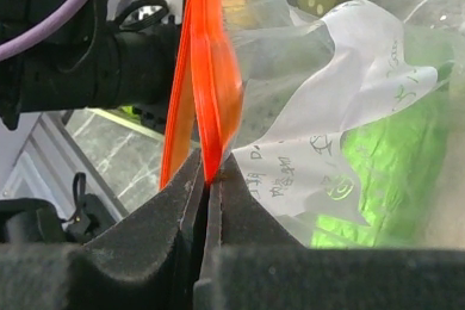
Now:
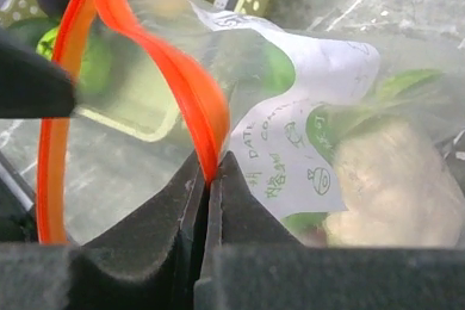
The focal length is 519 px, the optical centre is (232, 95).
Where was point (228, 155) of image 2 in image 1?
moved
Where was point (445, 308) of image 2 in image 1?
on the gripper
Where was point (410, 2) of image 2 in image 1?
out of view
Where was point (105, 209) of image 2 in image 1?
hidden
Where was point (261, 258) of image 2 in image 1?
on the gripper
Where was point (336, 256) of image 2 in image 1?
on the gripper
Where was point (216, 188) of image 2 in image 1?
on the gripper
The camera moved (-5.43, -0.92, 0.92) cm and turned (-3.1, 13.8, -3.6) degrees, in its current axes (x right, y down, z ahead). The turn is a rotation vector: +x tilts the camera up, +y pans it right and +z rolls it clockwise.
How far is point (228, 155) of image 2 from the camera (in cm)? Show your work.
Same point in image 1: it moved, so can't triangulate
Depth ~ 13.7 cm
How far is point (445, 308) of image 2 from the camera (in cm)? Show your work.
Same point in image 1: it moves with the camera, so can't triangulate
Depth ~ 3.1 cm
